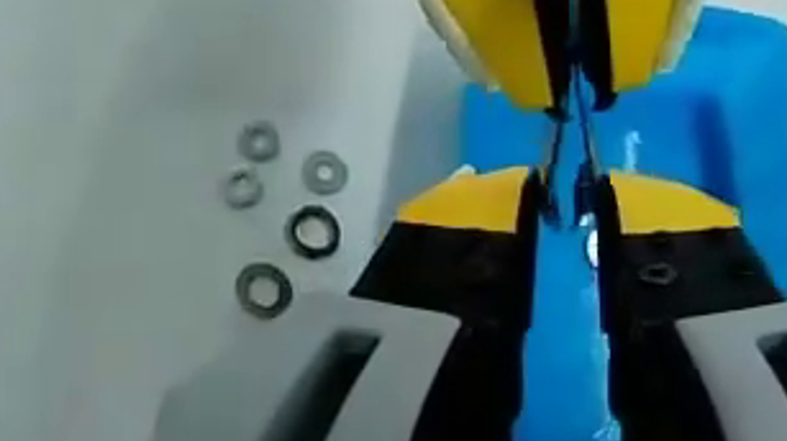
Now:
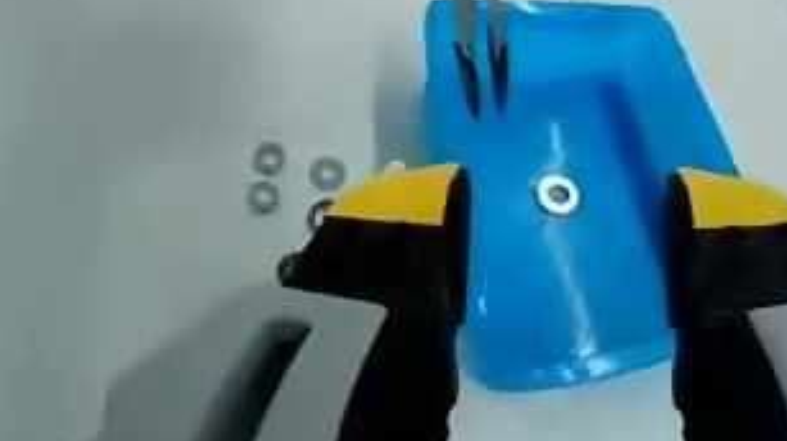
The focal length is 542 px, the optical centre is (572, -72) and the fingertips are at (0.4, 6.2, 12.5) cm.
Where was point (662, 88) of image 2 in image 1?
[775, 116]
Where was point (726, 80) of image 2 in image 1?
out of view
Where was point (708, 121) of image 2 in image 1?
out of view
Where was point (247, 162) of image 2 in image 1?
[233, 144]
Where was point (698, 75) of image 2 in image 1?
out of view
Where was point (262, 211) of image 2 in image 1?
[238, 208]
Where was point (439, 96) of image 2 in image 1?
[482, 92]
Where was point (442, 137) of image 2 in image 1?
[473, 137]
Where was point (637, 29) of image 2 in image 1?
[759, 42]
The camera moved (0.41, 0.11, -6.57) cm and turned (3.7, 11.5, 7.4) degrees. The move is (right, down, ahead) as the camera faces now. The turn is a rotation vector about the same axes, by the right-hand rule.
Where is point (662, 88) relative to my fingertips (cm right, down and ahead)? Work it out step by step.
Same point in image 1: (775, 116)
Lens distortion: too large to triangulate
Depth ≈ 25.9 cm
Right of the camera ≈ 4.5 cm
Down from the camera ≈ 8.0 cm
From the fingertips = (right, down, depth) - fingertips = (4.5, 8.0, 25.9) - (0.4, 6.2, 12.5) = (4.1, 1.8, 13.4) cm
Would closing now pinch that exact spot? no
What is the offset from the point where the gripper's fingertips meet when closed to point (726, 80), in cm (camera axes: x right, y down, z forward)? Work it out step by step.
Same point in image 1: out of view, so can't triangulate
Depth ≈ 32.1 cm
Right of the camera ≈ 9.7 cm
Down from the camera ≈ 9.6 cm
From the fingertips = (right, down, depth) - fingertips = (9.7, 9.6, 32.1) - (0.4, 6.2, 12.5) = (9.3, 3.4, 19.6) cm
Would closing now pinch that exact spot? no
